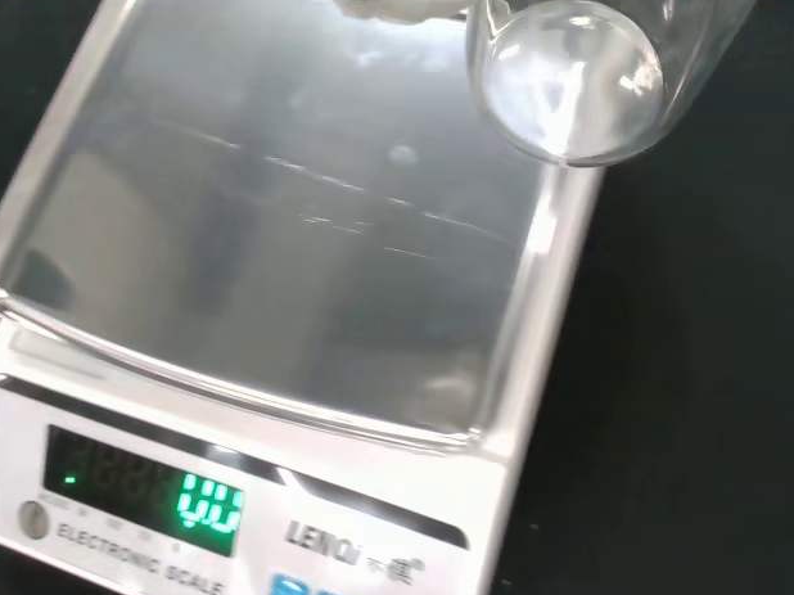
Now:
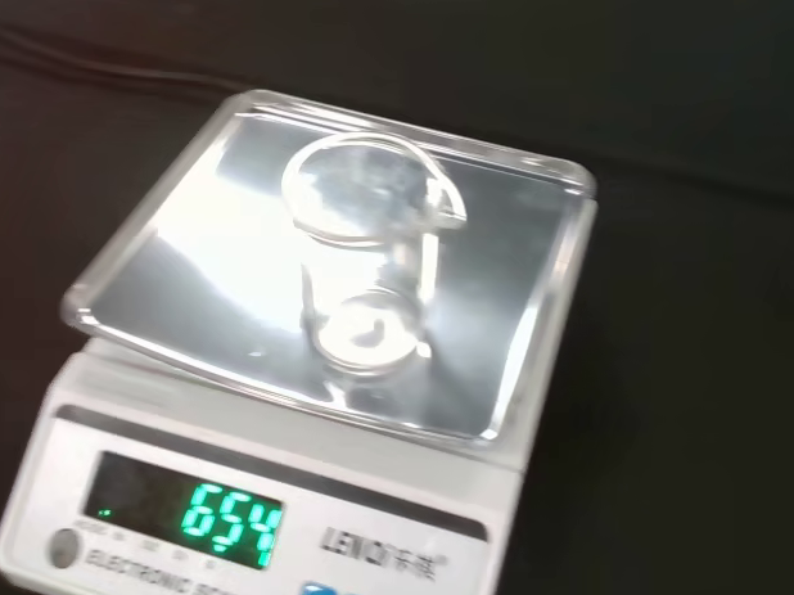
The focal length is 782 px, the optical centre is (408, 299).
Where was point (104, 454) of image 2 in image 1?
[52, 428]
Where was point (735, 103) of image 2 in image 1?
out of view
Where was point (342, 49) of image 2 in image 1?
out of view
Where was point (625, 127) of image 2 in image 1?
out of view
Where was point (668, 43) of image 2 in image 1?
out of view
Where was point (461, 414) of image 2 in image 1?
[433, 410]
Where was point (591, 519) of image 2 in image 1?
[616, 471]
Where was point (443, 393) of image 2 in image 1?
[413, 380]
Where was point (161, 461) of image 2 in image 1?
[111, 440]
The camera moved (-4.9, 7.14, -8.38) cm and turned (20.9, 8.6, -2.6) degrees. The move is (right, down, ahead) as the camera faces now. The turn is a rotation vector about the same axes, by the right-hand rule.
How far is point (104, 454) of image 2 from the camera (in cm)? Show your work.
Same point in image 1: (52, 428)
Lens distortion: small
With the camera's turn undone = (52, 428) rotated by (-20.9, -8.6, 2.6) degrees = (-184, 761)
Disparity in y = 761 − 454 = 307 px
Pixels from centre = 761 − 299 = 462 px
Depth = (focal length × move down − pixels from centre × move ahead) ÷ disparity = (782 × 7.14 − 462 × (-8.38)) ÷ 307 = (5583.48 − (-3871.56)) ÷ 307 = 9455.04 ÷ 307 = 30.8 cm
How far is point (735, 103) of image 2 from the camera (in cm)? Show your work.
Same point in image 1: out of view, so can't triangulate
Depth by eye ≈ 51.7 cm
